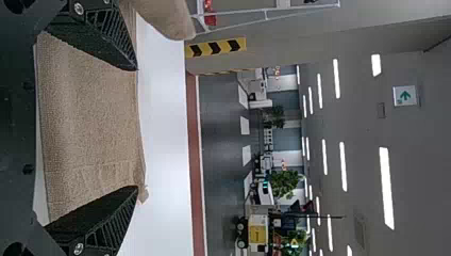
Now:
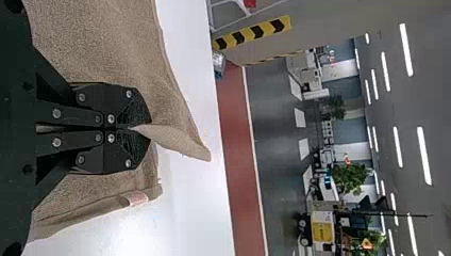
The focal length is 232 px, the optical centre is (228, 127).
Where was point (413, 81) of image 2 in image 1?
[340, 103]
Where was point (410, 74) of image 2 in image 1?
[337, 96]
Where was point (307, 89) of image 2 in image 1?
[253, 98]
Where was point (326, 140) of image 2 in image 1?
[266, 146]
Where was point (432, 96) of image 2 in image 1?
[352, 118]
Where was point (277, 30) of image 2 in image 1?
[232, 49]
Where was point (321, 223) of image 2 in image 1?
[257, 226]
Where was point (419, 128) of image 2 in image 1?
[341, 143]
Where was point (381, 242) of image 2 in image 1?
[305, 240]
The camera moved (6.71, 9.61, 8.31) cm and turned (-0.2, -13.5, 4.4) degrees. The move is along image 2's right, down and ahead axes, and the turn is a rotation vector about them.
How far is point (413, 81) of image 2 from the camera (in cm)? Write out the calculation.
Match in image 1: (340, 103)
Lens distortion: small
With the camera's turn undone = (340, 103) rotated by (0.2, 13.5, -4.4) degrees = (415, 86)
Disparity in y = 86 - 81 = 5 px, too small to triangulate
Estimated depth ≈ 503.0 cm
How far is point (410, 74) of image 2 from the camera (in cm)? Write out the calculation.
Match in image 1: (337, 96)
Lens distortion: small
With the camera's turn undone = (337, 96) rotated by (0.2, 13.5, -4.4) degrees = (410, 78)
Disparity in y = 78 - 74 = 4 px, too small to triangulate
Estimated depth ≈ 509.7 cm
